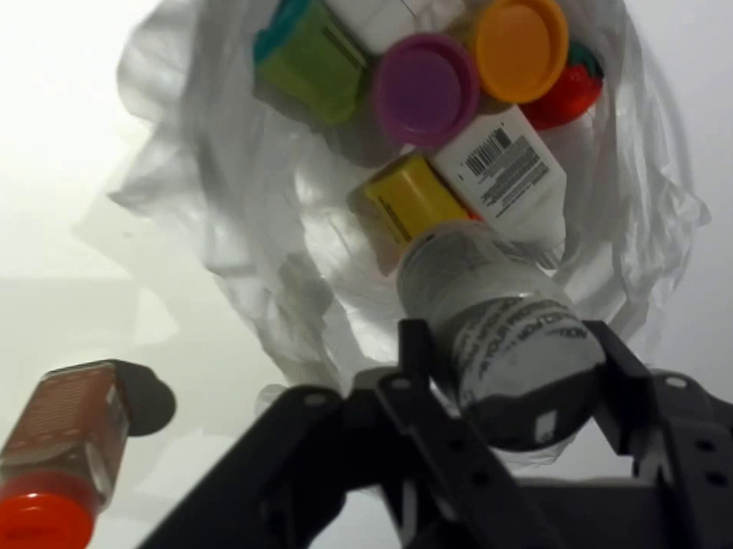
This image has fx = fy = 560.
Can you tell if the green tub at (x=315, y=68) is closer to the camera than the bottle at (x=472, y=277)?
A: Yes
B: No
B

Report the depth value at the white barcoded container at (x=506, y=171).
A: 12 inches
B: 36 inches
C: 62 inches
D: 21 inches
A

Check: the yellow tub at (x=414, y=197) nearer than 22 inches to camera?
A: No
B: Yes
B

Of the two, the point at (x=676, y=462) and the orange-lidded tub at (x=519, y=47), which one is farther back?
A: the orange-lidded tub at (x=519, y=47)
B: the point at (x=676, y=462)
A

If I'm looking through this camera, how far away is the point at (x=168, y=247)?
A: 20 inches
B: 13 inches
B

